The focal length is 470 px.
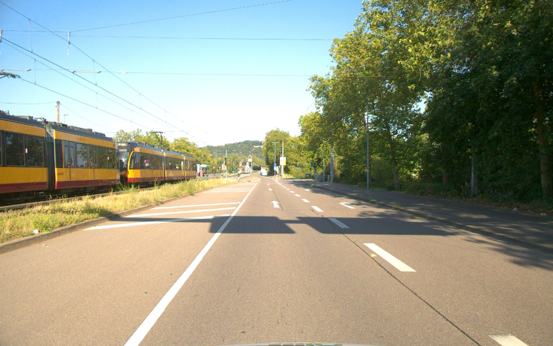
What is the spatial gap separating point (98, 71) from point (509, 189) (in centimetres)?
1897

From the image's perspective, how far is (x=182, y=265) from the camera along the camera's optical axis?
7402 millimetres

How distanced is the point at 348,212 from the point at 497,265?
1088cm

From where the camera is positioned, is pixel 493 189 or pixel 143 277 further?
pixel 493 189

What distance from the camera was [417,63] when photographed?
18.0 meters

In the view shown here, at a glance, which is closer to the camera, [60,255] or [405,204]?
[60,255]

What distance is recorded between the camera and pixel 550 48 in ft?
46.2

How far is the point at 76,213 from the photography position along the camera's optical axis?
13428 mm

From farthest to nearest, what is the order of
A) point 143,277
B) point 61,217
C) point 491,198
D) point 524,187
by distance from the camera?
point 491,198
point 524,187
point 61,217
point 143,277

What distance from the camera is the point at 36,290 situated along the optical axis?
18.9ft

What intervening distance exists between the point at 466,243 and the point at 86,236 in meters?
8.64

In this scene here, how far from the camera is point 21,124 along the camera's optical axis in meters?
20.2

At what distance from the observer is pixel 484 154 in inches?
808

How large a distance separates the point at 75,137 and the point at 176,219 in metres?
14.4

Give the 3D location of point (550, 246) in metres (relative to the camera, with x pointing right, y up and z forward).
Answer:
(5.60, -1.51, 9.66)

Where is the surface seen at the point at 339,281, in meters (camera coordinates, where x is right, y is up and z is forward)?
(0.83, -1.49, 6.57)

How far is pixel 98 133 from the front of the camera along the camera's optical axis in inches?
1207

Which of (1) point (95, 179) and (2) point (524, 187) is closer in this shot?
(2) point (524, 187)

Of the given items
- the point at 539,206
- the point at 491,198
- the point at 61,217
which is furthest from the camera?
the point at 491,198

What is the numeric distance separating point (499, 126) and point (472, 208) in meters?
4.04

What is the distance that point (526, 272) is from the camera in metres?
7.47

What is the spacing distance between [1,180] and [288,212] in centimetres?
1153

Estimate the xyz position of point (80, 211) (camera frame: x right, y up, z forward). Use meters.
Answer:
(-5.75, -1.12, 13.32)
